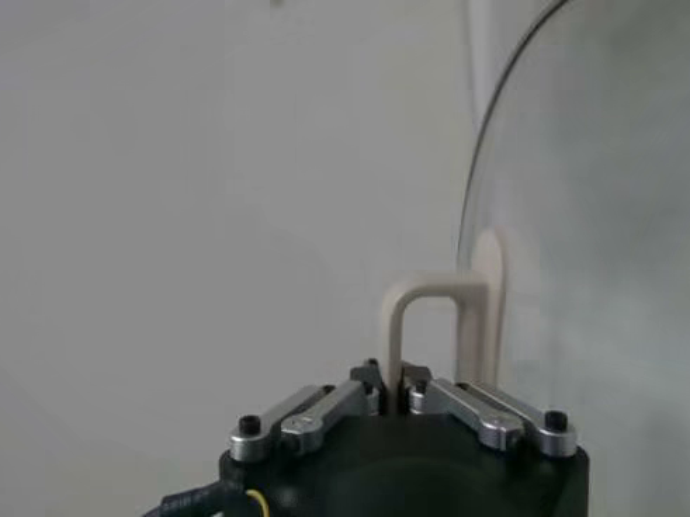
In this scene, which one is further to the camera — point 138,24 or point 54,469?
point 54,469

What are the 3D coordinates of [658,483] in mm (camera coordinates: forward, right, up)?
(241, 171, -123)

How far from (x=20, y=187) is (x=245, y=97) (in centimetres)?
26.8

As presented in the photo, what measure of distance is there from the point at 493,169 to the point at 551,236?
0.448 ft

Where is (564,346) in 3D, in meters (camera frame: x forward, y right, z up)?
(0.342, 0.167, -0.067)

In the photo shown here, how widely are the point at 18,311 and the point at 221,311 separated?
229mm

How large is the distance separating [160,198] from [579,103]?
426 mm

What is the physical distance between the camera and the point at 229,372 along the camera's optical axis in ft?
1.772

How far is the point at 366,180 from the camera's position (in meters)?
0.521

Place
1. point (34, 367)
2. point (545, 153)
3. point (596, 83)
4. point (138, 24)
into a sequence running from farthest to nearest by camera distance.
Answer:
1. point (34, 367)
2. point (138, 24)
3. point (545, 153)
4. point (596, 83)

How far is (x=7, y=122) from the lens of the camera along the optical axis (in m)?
0.516

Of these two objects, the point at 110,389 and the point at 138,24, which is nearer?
the point at 138,24

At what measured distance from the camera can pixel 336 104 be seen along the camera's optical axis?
1.684 ft

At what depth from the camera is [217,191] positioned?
0.522m

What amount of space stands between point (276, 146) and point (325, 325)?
8.21 inches

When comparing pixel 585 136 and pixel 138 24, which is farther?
pixel 138 24

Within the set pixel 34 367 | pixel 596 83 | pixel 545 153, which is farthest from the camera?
pixel 34 367

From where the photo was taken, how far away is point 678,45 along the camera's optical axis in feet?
0.665

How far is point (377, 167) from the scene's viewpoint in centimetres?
51.9

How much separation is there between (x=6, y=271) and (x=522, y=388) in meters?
0.571

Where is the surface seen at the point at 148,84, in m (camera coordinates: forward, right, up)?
(0.511, -0.214, 0.189)

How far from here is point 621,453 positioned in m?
0.273

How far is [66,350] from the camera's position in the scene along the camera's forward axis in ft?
1.767
